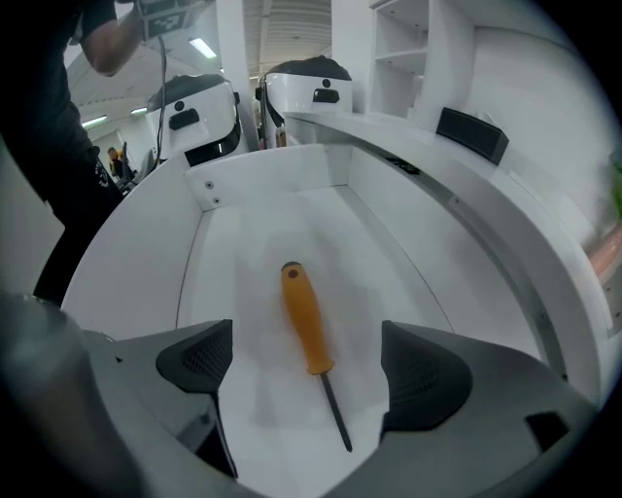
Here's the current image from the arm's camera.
Judging from the image, how far is the surface at (400, 190) from the open white drawer at (209, 185) in metres? No need to be exact. Tell me briefly.
Looks like 0.29 m.
How much farther than the screwdriver at (305, 316) is the surface at (258, 140) from the camera in metres? No need to be exact. Answer in a sentence.
I'd say 0.92 m.
How much distance separates the camera from the surface at (330, 381) in metres? No need to be exact. Tell me briefly.
Approximately 0.10 m.
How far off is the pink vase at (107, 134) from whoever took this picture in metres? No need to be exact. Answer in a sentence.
This image doesn't seem to have a pink vase in it.
